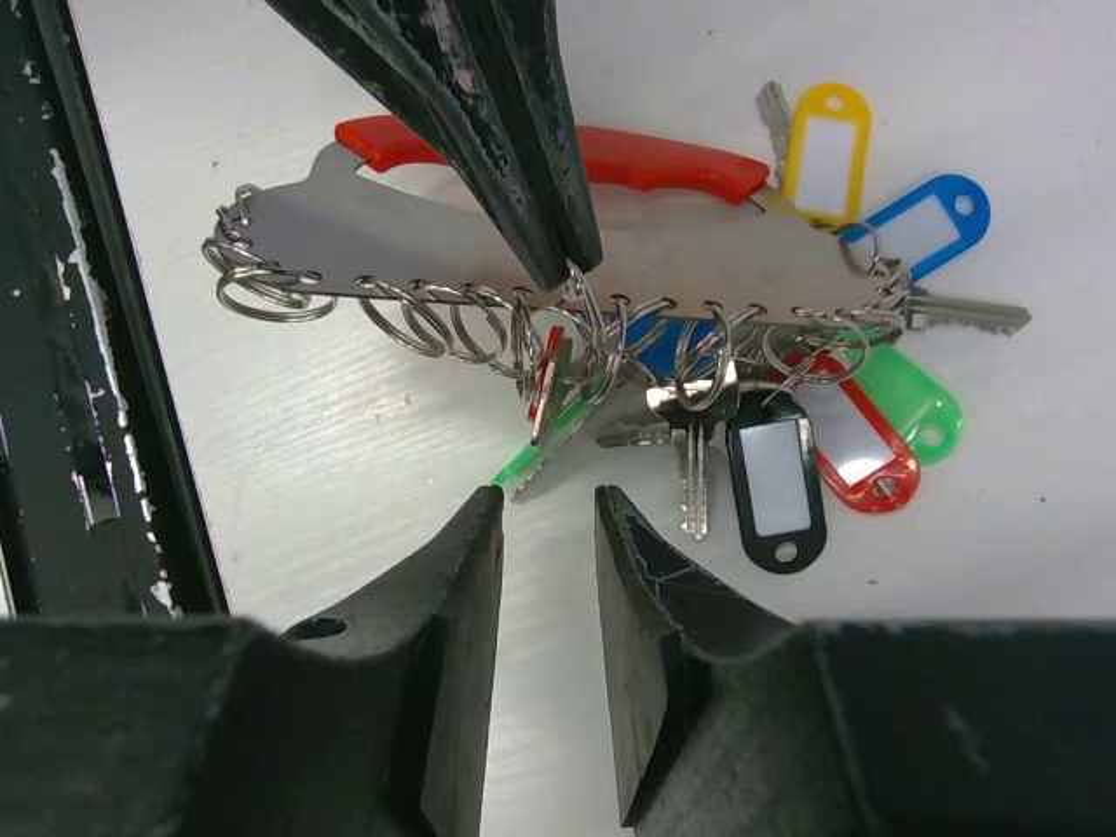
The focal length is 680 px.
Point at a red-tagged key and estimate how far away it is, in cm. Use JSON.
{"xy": [865, 461], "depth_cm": 18.3}
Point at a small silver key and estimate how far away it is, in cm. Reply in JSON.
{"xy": [694, 422], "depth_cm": 17.4}
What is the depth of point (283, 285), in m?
0.131
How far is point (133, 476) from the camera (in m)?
0.201
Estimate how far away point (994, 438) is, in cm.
18.1
